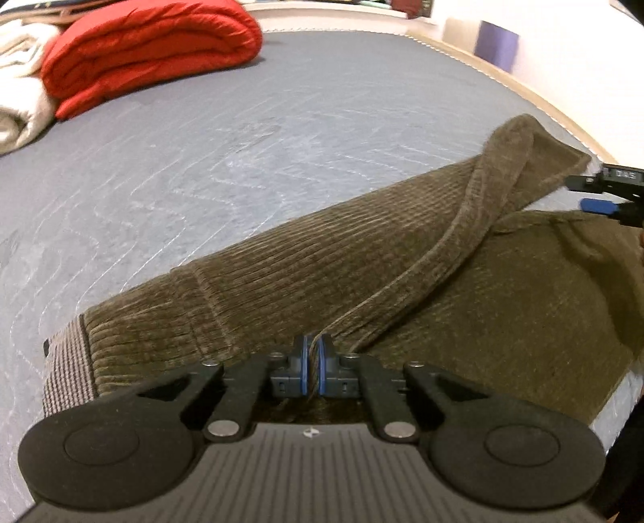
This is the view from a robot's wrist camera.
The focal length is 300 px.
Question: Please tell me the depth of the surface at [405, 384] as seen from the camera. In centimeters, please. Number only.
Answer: 9.0

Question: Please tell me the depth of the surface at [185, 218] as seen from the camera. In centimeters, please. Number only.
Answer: 28.2

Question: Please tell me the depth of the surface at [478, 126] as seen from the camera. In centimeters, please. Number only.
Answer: 47.4

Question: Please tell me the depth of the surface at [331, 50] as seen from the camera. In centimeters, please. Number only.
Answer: 75.5

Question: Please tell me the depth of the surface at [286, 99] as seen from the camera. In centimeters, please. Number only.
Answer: 47.4

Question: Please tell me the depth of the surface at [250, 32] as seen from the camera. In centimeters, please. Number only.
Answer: 54.0

